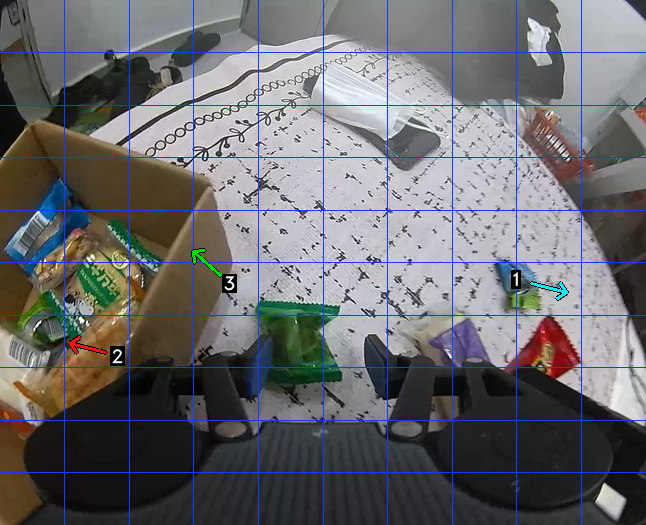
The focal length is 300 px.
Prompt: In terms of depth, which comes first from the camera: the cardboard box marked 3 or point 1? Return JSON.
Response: {"answer": "cardboard box marked 3"}

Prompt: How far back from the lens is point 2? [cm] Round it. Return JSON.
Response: {"answer_cm": 14}

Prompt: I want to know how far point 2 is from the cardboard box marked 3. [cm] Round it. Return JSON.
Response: {"answer_cm": 13}

